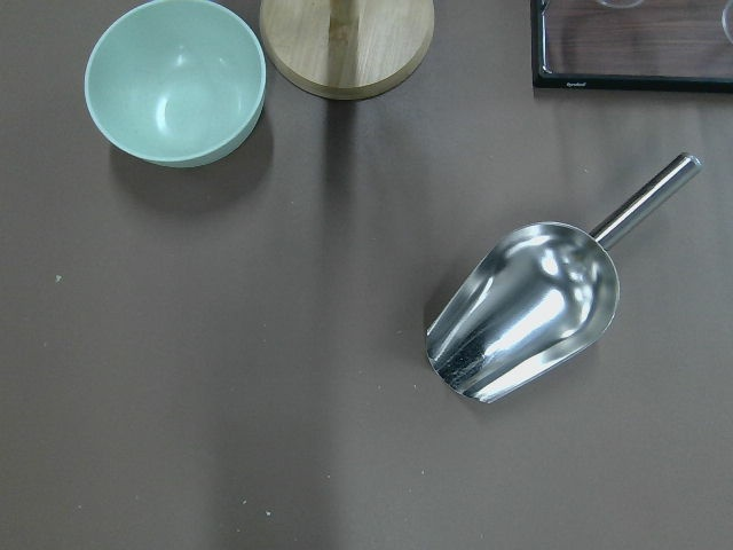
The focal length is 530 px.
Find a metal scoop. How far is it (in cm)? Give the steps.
Pixel: (538, 300)
Edge pixels: (542, 223), (605, 329)
Size in pixels = sqrt((605 - 542)^2 + (329 - 223)^2) = 123 px
Actual size: about 8.9 cm
Distance = focal length * actual size / size in pixels = 530 * 8.9 / 123 = 38.3 cm
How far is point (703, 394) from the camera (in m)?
0.408
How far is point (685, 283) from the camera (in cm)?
42.4
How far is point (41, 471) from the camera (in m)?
0.398
